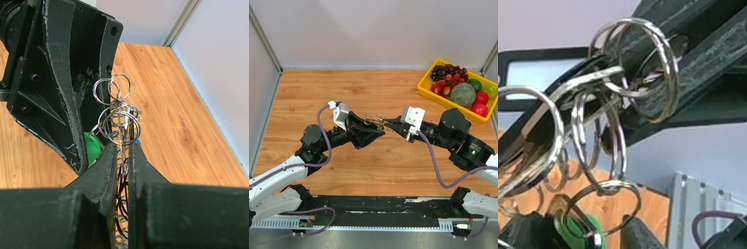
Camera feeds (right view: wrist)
Q1. I'd like to know which is nearer the camera: the point at [693, 12] or the point at [690, 175].
A1. the point at [693, 12]

Q2. How far does the point at [673, 92] lie from the point of view of this shot? A rough figure will do. Write numbers in words.
A2. one hundred twenty-nine millimetres

Q3. The point at [515, 139] is how far from the point at [526, 146]? A rough figure will do. Write numbers in words.
A3. four millimetres

Q4. 90 millimetres — is the point at [650, 112] closer than that to the camera? Yes or no?
A4. no

Q5. Is the point at [515, 139] in excess of 200 millimetres from the lens? Yes or no?
A5. no

Q6. What depth would a depth sensor at the camera report for the point at [526, 146]? A rough figure will do. Write numbers in words.
A6. one hundred twenty millimetres

Q7. The point at [650, 112] is how far from the point at [673, 92]? A rough figure will do. Write numbers in words.
A7. seven millimetres

Q8. distance camera the point at [605, 141]
A rough figure will do. Write numbers in words.
A8. one hundred thirty millimetres

